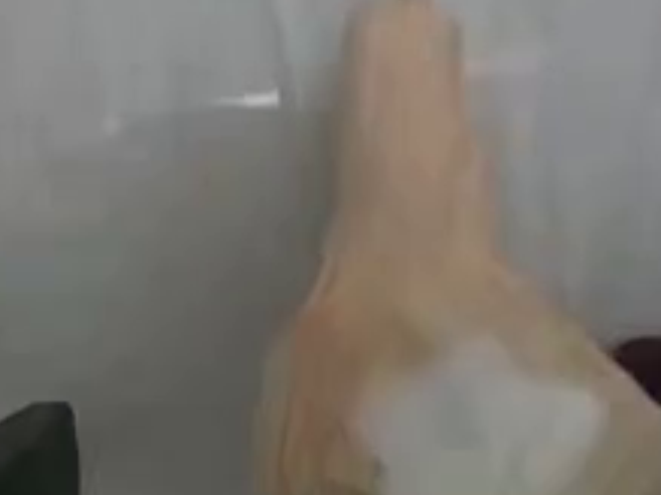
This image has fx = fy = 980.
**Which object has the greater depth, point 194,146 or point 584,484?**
point 194,146

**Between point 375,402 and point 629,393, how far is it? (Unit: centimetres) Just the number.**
2.4

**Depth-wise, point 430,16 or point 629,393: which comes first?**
point 629,393

